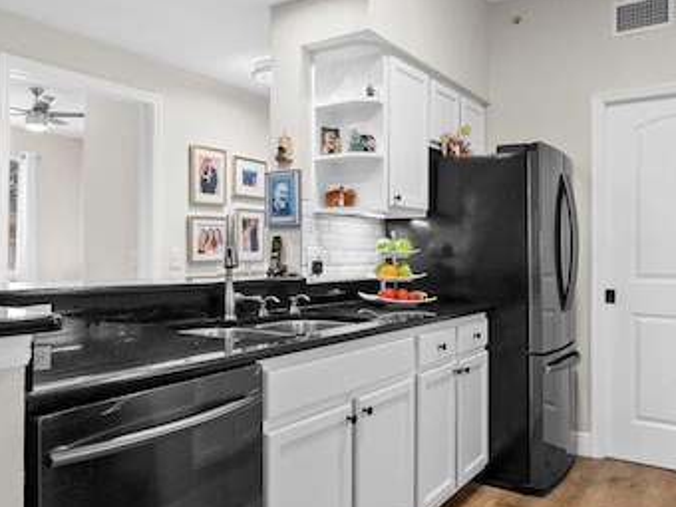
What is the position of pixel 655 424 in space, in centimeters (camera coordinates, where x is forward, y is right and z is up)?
(374, 175, -95)

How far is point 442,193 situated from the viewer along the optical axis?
356cm

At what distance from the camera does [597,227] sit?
12.7 ft

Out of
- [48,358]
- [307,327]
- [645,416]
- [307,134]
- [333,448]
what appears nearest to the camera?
[48,358]

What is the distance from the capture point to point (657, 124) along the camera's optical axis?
3765mm

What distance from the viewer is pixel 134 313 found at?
2.16 meters

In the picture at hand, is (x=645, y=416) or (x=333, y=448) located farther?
(x=645, y=416)

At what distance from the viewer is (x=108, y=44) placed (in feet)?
11.0

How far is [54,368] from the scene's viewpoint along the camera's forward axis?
4.14 feet

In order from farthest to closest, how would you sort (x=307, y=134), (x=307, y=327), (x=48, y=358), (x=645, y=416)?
1. (x=645, y=416)
2. (x=307, y=134)
3. (x=307, y=327)
4. (x=48, y=358)

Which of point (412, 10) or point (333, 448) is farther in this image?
point (412, 10)

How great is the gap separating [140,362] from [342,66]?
226cm

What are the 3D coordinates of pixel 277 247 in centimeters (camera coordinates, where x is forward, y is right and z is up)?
(306, -30, 3)

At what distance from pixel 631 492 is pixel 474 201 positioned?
1633mm

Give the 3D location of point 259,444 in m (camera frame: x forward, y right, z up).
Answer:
(1.62, -0.20, -0.49)

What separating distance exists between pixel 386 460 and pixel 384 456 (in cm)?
2

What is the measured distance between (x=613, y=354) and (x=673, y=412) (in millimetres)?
413

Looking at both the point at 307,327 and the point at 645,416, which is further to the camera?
the point at 645,416

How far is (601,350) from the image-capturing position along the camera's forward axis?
3.86 meters

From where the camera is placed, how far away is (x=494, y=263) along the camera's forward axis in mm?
3362

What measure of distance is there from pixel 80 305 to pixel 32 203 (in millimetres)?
1535

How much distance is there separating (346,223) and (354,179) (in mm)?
310

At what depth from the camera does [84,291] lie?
1.99 m
